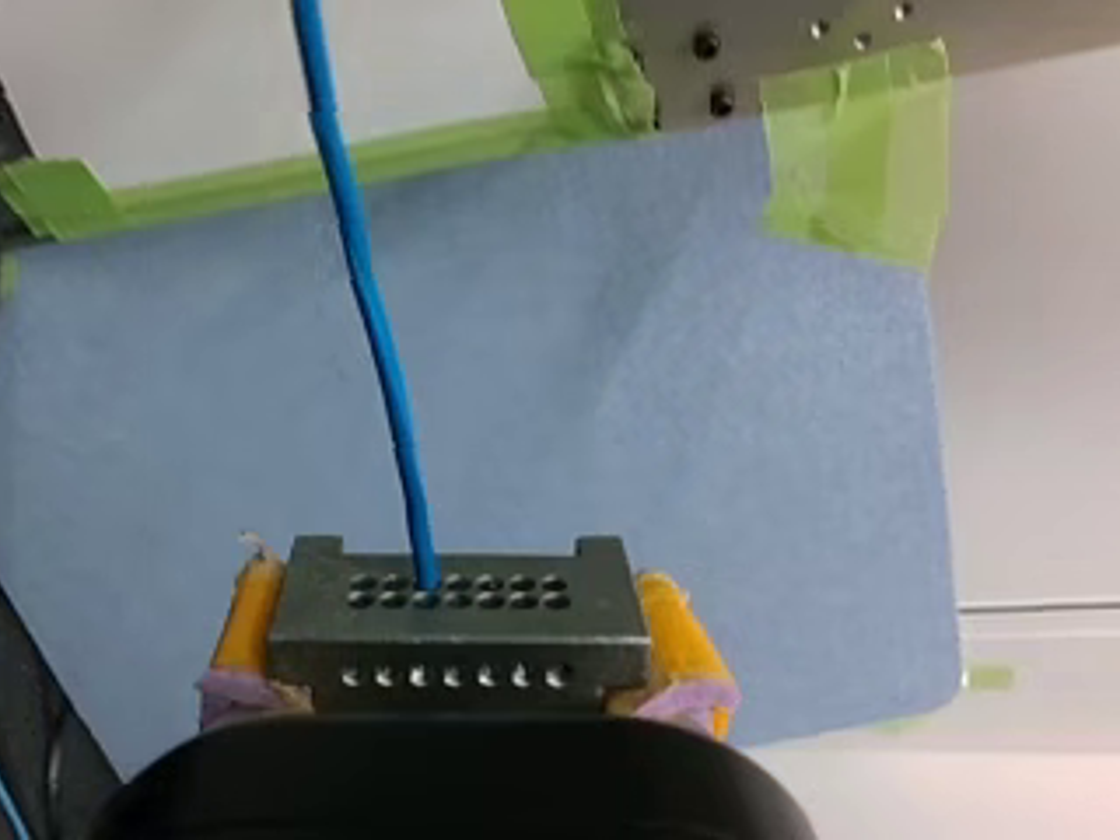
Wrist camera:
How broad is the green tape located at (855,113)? 7.0 cm.
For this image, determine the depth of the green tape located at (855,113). 43.9 cm.
